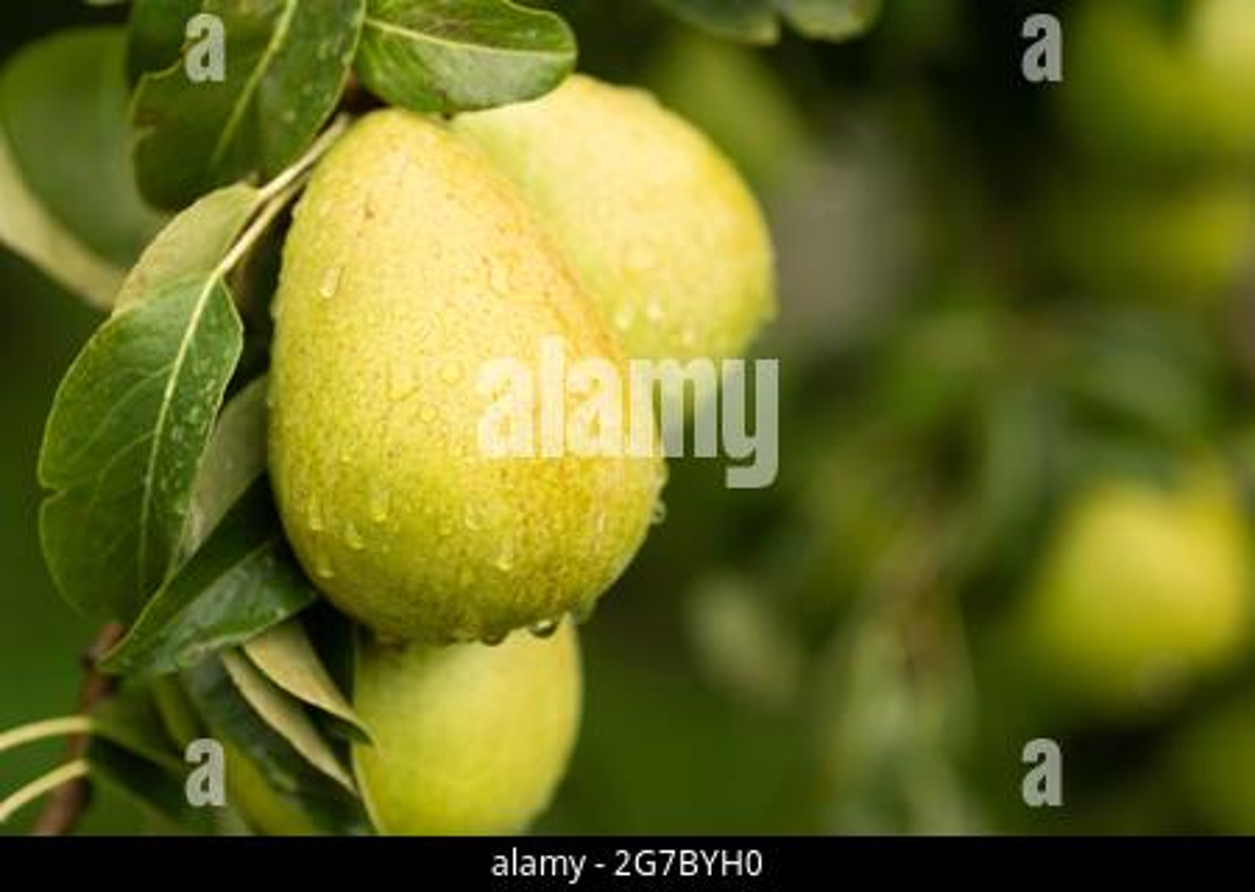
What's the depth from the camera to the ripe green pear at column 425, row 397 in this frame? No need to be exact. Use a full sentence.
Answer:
The ripe green pear at column 425, row 397 sits 603 millimeters from the camera.
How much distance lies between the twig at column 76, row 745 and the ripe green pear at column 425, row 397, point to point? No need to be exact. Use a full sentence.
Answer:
Between the twig at column 76, row 745 and the ripe green pear at column 425, row 397, the distance is 134 millimeters.
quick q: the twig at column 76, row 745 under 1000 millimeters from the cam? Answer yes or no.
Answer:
Yes
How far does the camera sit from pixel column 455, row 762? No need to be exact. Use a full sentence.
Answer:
Looking through the camera, pixel column 455, row 762 is about 667 millimeters away.
